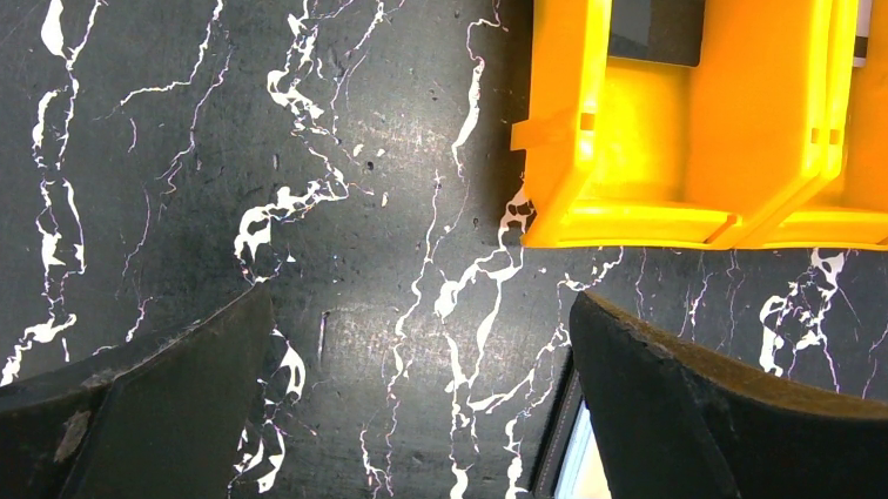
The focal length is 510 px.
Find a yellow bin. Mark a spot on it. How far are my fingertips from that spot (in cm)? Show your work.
Where the fingertips would meet: pixel (416, 298), depth: about 14.9 cm
Yellow bin: pixel (680, 153), depth: about 29.1 cm
Ahead = object depth - fingertip depth = 29.1 - 14.9 = 14.2 cm
Right of the fingertips: about 15.0 cm
Down from the fingertips: about -6.6 cm
Total distance = sqrt(ahead^2 + right^2 + down^2) = sqrt(14.2^2 + 15.0^2 + (-6.6)^2) = 21.7 cm
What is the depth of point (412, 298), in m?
0.272
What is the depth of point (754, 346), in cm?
32.2
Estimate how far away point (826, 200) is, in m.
0.321
